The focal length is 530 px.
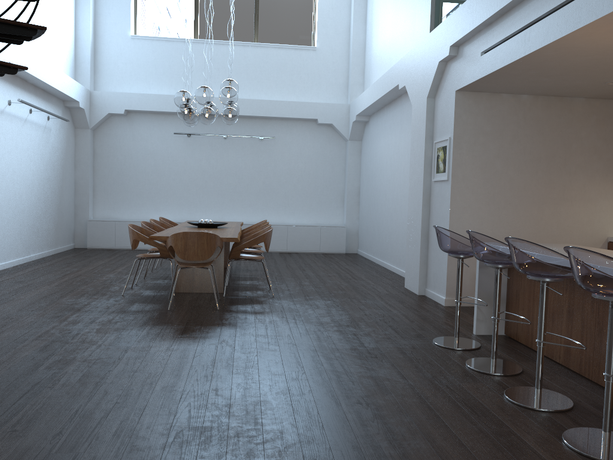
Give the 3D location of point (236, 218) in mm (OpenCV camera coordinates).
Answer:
(-1585, -252, 12066)

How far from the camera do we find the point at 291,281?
7.70 m

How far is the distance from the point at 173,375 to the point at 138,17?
10497mm

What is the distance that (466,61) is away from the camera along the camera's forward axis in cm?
581

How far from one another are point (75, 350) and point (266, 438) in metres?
2.09

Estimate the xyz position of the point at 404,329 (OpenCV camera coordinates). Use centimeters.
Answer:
(94, 94, 506)

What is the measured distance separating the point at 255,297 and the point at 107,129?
7118 millimetres

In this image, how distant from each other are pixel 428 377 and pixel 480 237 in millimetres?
1051

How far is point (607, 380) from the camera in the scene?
2665 mm

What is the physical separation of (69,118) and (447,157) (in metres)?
8.14

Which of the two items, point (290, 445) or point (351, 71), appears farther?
point (351, 71)

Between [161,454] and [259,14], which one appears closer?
[161,454]

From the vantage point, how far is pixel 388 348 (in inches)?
172

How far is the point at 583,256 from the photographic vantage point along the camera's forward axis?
2.57 meters

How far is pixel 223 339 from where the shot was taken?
14.7 feet

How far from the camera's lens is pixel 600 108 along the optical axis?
249 inches

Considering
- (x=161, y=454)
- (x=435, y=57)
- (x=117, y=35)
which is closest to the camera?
(x=161, y=454)

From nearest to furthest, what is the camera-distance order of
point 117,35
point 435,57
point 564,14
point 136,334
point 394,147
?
point 564,14
point 136,334
point 435,57
point 394,147
point 117,35

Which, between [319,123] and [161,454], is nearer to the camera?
[161,454]

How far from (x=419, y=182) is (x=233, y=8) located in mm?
7470

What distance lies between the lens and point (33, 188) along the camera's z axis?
9.13 metres

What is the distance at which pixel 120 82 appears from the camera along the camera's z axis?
1159 cm

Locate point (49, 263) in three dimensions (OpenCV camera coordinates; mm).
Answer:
(-4289, 556, 8877)
